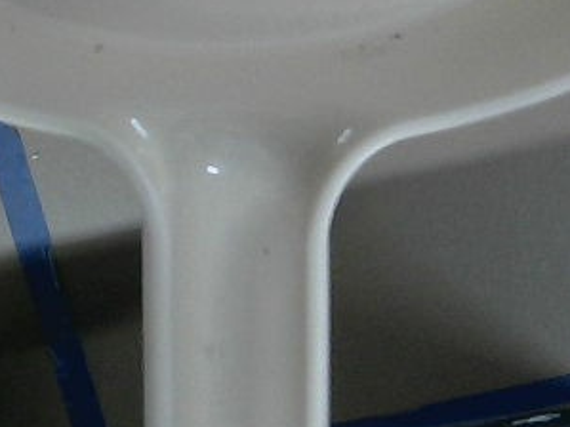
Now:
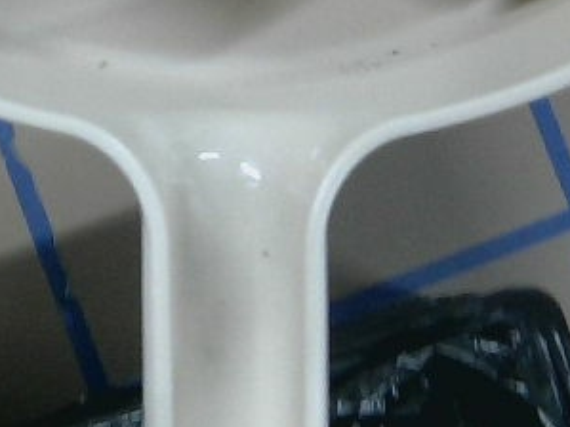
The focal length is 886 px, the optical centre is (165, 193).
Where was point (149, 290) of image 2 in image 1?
moved
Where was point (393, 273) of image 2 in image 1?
out of view
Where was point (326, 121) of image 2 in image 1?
moved
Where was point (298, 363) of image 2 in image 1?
moved
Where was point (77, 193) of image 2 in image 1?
[100, 180]
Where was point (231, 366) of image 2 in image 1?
moved
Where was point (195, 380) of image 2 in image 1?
moved
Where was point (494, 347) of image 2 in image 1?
out of view
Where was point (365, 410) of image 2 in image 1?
out of view
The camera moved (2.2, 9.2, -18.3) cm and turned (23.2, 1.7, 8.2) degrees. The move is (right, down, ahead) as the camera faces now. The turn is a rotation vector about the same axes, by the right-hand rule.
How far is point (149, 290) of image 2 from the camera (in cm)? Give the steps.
Same point in image 1: it moved, so can't triangulate
Depth by eye ≈ 14.8 cm
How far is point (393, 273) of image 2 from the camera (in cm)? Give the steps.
Same point in image 1: out of view, so can't triangulate
Depth by eye ≈ 40.2 cm
